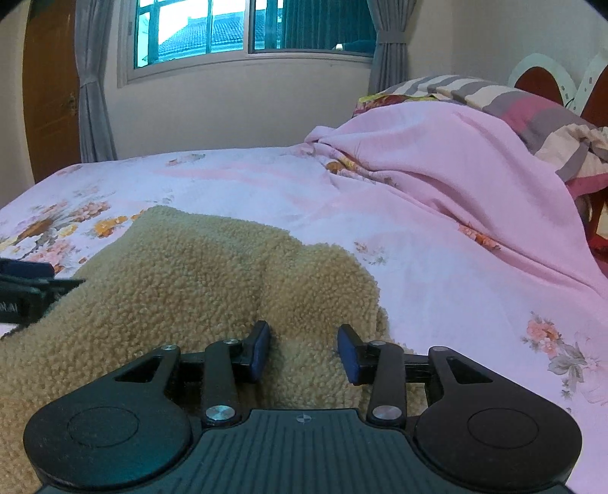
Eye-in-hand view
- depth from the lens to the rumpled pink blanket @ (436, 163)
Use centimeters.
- around 38.6 centimeters
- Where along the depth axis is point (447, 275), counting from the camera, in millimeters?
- around 301 millimeters
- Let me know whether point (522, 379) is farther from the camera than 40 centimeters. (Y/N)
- N
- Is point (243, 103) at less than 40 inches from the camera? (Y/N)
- N
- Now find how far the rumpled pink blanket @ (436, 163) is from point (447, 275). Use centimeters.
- around 19.3 centimeters
